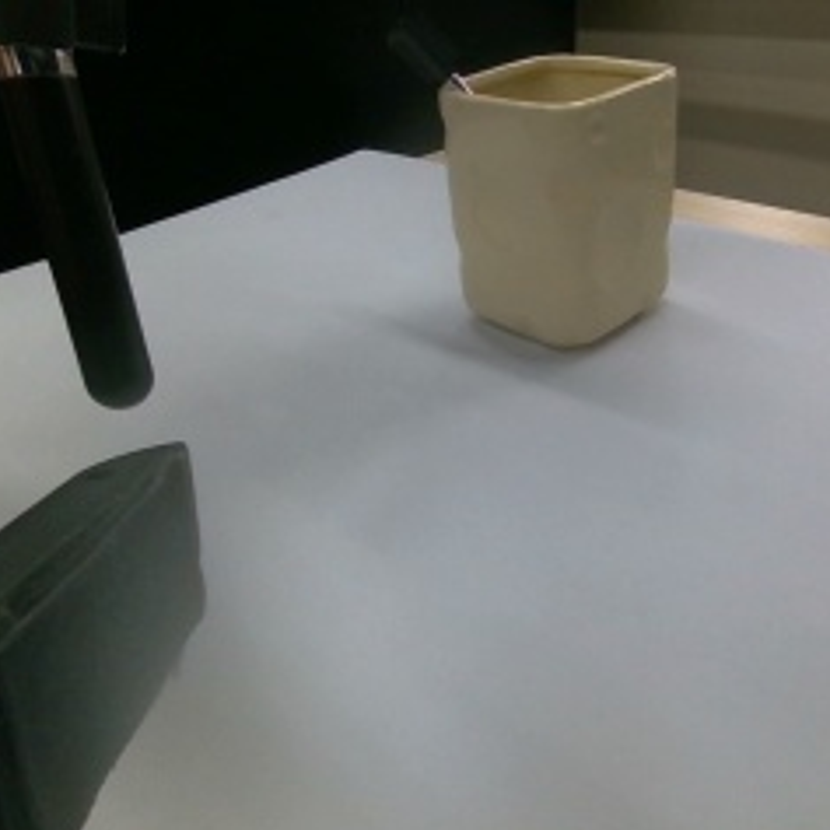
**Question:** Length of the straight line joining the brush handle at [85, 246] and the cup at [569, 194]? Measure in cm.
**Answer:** The distance separating the brush handle at [85, 246] and the cup at [569, 194] is roughly 18.2cm.

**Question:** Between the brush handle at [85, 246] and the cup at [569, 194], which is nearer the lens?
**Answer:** The cup at [569, 194] and the brush handle at [85, 246] differ in depth, and the closer of them is the brush handle.

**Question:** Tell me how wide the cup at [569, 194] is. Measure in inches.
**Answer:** In reality, the cup at [569, 194] is 3.8in wide.

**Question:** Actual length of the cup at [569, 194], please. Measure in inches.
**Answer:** The length of the cup at [569, 194] is about 5.4in.

